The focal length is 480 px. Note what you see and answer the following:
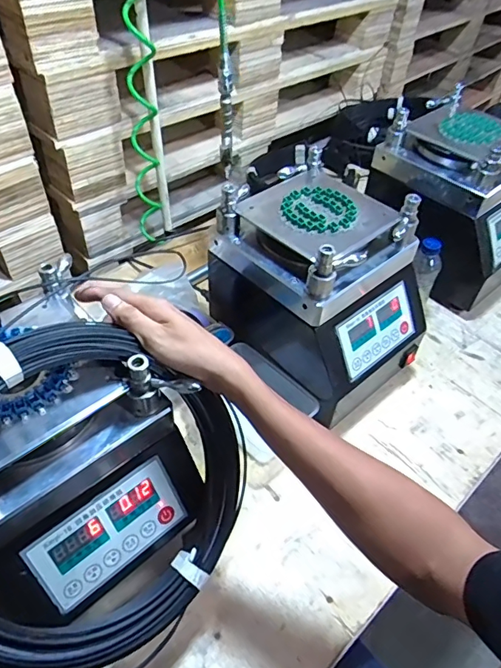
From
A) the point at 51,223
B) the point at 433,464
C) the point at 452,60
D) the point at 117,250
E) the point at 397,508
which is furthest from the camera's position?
the point at 452,60

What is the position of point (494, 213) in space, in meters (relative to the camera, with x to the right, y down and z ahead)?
(0.423, -0.208, 0.844)

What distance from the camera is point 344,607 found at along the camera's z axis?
57.5cm

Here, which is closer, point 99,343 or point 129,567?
point 99,343

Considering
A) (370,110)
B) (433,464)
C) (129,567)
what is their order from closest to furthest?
(129,567), (433,464), (370,110)

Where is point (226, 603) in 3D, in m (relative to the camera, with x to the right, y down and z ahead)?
(-0.030, 0.326, 0.567)

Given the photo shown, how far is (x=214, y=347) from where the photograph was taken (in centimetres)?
44.1

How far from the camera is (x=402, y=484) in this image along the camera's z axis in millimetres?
417

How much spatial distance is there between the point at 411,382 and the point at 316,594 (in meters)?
0.392

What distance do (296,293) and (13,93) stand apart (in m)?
0.587

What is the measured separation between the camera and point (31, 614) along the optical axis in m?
0.431

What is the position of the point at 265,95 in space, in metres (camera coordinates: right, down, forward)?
(0.034, -0.575, 1.165)

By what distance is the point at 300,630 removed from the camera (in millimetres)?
555

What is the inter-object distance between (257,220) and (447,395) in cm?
44.0

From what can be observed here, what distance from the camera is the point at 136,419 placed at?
0.460 metres

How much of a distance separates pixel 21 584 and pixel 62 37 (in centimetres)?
80.3

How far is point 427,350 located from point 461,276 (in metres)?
0.202

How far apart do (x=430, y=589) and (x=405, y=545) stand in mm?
39

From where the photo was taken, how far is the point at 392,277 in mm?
733

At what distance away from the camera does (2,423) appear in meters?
0.410

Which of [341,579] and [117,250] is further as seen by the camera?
[117,250]

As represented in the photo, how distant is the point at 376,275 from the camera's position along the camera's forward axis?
0.737 m
